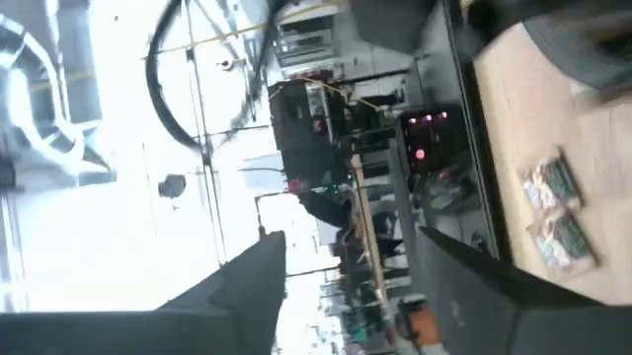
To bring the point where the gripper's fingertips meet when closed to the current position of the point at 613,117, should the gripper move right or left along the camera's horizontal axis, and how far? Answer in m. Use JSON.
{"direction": "right", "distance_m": 0.223}

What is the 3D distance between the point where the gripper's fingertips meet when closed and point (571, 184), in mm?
302

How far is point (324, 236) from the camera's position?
3359mm

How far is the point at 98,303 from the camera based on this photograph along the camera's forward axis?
10.991 ft

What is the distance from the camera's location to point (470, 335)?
72 millimetres

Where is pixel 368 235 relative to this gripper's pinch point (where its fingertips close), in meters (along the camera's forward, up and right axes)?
(2.474, -0.421, 0.395)

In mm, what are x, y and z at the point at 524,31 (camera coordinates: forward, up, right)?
(332, 157, 217)

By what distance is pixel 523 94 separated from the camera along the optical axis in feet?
1.157

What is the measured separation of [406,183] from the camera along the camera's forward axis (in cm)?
263.5

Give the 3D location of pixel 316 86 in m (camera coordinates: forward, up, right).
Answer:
(2.767, 0.818, -0.018)

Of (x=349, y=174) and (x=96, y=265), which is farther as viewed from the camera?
(x=96, y=265)

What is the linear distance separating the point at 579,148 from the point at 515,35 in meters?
0.145

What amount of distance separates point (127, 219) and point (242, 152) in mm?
1414

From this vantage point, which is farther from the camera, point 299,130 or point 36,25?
point 36,25

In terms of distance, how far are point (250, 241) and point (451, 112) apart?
229.1 centimetres

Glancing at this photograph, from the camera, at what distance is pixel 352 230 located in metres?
3.231

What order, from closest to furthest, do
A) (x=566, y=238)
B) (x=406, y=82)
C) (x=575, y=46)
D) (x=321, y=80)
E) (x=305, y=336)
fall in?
(x=575, y=46), (x=566, y=238), (x=321, y=80), (x=406, y=82), (x=305, y=336)

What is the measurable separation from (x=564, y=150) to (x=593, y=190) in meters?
0.047

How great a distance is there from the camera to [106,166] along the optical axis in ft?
10.919

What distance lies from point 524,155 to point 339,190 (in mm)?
2624

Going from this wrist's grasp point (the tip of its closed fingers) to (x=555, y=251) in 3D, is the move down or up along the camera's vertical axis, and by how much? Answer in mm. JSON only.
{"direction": "down", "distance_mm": 57}

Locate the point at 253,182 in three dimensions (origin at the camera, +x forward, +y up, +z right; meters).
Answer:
(3.317, -0.022, -0.675)

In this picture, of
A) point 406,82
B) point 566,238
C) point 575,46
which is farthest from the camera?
point 406,82

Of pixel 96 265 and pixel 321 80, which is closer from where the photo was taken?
pixel 321 80

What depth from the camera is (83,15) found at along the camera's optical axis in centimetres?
319.8

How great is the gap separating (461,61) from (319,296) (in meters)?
3.382

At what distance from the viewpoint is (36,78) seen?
3.172 m
